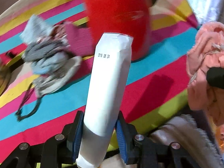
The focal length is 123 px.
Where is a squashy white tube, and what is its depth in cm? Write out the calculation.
Pixel: (107, 91)
Opposite edges: (87, 98), (120, 104)
Size in pixels = √((120 − 87)² + (104 − 98)²) = 34 px
Actual size ≈ 3.0 cm
Depth = focal length × actual size ÷ size in pixels = 123 × 3.0 ÷ 34 = 10.9 cm
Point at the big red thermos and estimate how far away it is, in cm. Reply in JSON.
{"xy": [116, 9], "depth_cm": 17.3}
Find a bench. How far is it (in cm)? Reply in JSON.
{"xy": [53, 113], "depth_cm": 23.7}
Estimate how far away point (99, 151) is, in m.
0.106
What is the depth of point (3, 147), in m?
0.219
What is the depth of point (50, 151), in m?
0.064
